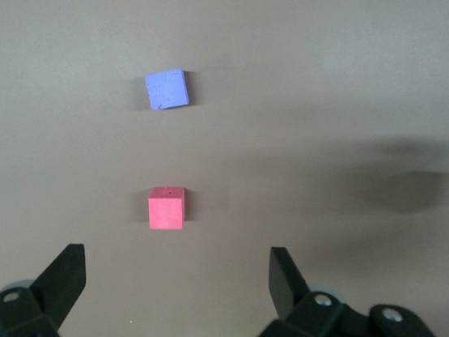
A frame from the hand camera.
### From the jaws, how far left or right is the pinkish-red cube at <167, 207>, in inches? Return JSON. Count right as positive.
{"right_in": -1.8}

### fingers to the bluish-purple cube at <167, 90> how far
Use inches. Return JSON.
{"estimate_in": 15.4}

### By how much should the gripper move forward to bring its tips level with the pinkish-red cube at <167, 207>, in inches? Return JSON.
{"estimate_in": 15.3}

